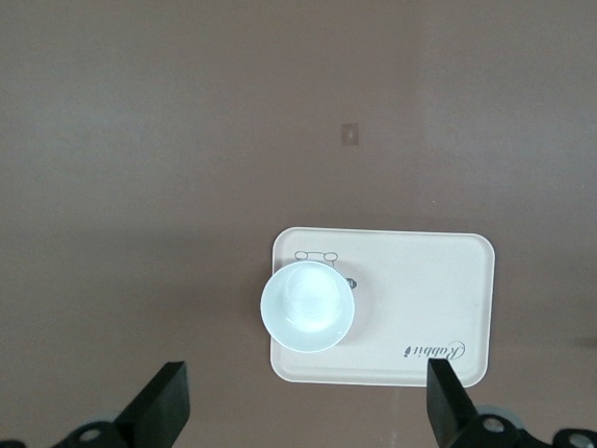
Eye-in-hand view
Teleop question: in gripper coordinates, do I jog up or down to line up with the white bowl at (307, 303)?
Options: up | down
down
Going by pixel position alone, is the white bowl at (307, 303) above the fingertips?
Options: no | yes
yes
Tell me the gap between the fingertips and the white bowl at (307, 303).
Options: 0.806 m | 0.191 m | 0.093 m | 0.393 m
0.393 m
